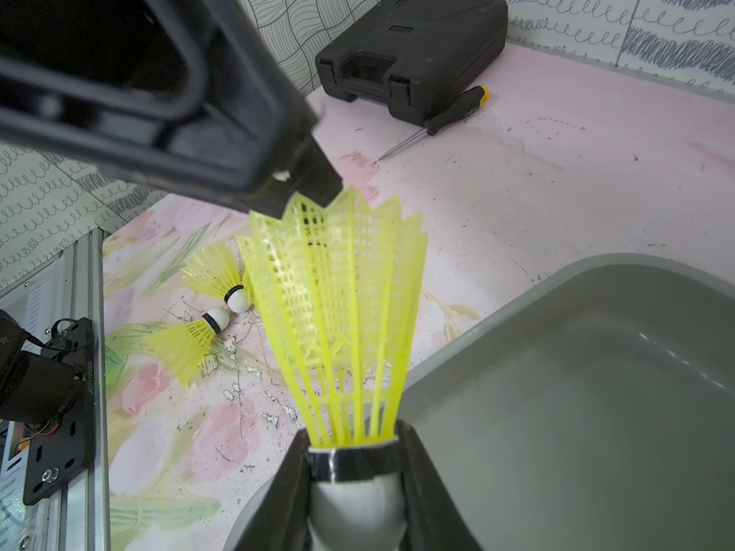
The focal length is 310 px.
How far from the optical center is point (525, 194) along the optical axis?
0.33 m

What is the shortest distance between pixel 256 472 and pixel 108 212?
535 mm

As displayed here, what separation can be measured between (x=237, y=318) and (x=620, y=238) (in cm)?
38.6

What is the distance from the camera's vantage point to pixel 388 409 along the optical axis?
0.08 m

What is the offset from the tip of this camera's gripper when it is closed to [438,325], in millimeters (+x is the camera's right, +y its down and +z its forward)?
(69, -7, 189)

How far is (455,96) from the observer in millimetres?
422

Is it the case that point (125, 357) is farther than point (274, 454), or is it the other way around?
point (125, 357)

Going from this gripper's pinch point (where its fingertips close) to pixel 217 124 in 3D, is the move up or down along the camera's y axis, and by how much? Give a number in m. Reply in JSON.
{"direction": "up", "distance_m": 0.070}

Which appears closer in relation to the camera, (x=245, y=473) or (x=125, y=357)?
(x=245, y=473)

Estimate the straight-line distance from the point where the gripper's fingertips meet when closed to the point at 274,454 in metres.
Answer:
0.21

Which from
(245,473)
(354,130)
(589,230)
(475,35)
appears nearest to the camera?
(245,473)

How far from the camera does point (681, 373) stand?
0.726ft

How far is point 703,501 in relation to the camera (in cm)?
19.2

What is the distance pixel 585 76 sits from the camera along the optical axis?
0.39 meters

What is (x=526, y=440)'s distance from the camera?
0.23m

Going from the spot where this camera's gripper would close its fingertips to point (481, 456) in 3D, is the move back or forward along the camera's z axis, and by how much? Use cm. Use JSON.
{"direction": "forward", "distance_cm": 13.2}

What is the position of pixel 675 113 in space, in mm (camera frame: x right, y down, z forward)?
(318, -157, 334)

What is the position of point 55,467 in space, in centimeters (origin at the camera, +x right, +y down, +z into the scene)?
(-32.1, 18.4, 30.1)

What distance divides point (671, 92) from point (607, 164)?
120 mm

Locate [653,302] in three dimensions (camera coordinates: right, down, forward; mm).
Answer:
(192, 17, 219)

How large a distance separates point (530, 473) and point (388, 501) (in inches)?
7.65

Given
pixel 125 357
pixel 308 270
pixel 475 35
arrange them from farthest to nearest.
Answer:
pixel 475 35, pixel 125 357, pixel 308 270

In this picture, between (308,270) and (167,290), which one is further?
(167,290)

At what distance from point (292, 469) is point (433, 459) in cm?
19.1

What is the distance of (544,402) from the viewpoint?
0.23 metres

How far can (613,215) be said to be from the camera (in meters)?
0.29
